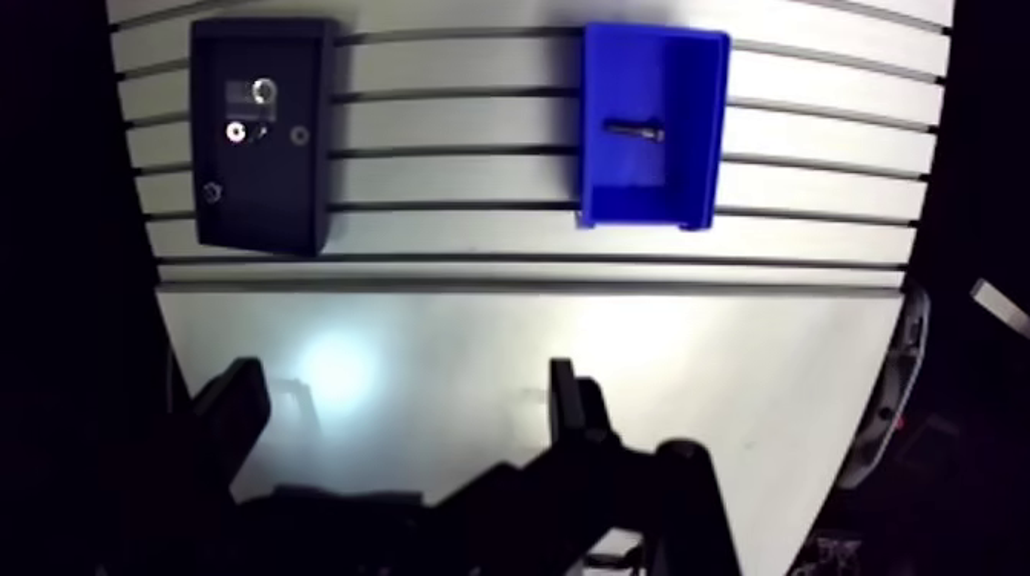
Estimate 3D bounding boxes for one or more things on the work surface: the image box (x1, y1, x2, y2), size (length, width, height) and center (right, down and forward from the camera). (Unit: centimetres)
blue plastic bin: [579, 23, 730, 230], [15.8, 10.4, 7.7], [9.9, -12.3, 43.2] cm

